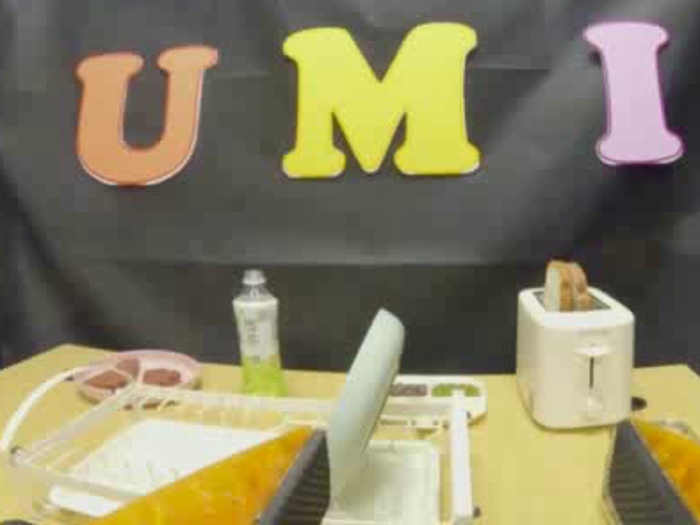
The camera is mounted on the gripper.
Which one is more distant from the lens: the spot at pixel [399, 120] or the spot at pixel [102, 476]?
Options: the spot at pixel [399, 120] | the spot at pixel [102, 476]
the spot at pixel [399, 120]
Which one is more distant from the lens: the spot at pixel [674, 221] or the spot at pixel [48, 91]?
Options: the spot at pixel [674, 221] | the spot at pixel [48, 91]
the spot at pixel [48, 91]
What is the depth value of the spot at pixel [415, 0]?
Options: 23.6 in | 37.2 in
37.2 in
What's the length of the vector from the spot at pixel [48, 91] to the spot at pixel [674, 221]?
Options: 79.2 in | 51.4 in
51.4 in
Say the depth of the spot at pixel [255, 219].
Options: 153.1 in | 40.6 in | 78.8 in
40.6 in
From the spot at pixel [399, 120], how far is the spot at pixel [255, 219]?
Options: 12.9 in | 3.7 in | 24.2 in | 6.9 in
12.9 in
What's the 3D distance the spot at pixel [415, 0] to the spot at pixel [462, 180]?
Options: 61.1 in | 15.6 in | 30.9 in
15.6 in
